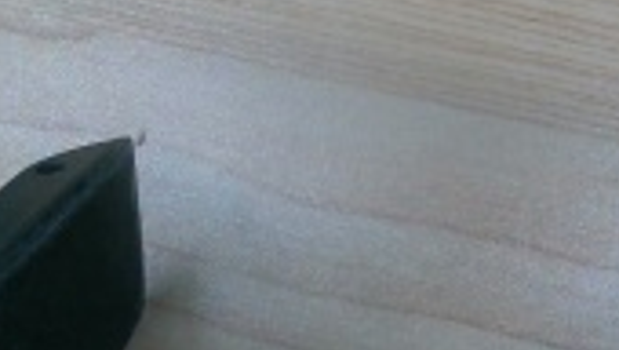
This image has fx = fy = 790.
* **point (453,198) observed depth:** 10.7 centimetres
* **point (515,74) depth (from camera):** 11.4 centimetres
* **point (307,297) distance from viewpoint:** 10.3 centimetres
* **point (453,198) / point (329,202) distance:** 1.7 centimetres
